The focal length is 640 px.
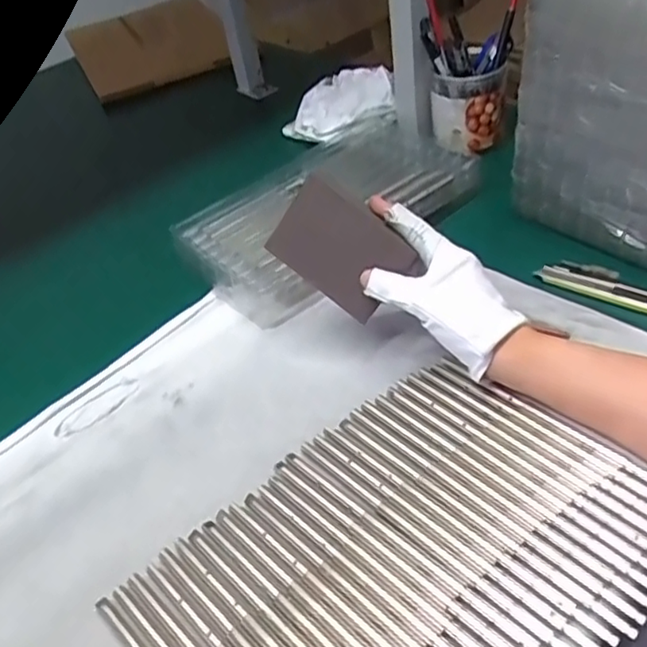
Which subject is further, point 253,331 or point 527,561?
point 253,331

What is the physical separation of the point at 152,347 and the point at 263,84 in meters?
0.467

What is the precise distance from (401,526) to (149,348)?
28.2 cm

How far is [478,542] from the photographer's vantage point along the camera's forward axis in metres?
0.369

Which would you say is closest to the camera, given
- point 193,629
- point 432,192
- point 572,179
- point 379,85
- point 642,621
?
point 642,621

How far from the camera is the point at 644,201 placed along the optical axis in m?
0.484

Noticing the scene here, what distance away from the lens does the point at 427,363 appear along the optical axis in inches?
19.07

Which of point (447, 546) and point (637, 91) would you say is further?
point (637, 91)

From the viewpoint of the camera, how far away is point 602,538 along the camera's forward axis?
360 mm

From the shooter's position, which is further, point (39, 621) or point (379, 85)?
point (379, 85)

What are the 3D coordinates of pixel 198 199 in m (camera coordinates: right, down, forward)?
(-0.180, -0.178, 0.914)

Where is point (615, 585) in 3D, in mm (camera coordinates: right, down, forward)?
(156, 140, 340)

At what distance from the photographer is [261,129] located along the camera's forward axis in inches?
31.93

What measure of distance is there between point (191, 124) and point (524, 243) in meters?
0.544

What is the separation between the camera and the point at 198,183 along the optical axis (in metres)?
0.903

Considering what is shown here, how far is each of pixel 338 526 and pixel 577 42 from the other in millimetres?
367

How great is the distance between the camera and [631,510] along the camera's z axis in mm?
370

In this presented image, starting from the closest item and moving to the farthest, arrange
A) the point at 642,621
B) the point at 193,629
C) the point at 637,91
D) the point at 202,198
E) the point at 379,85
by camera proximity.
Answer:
the point at 642,621 < the point at 193,629 < the point at 637,91 < the point at 379,85 < the point at 202,198

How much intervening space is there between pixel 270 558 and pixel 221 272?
10.38 inches

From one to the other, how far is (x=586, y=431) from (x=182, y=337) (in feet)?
1.091

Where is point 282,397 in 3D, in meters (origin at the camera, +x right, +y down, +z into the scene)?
(-0.031, 0.057, 0.487)

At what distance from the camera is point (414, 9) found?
590 mm

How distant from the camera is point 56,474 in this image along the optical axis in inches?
17.91
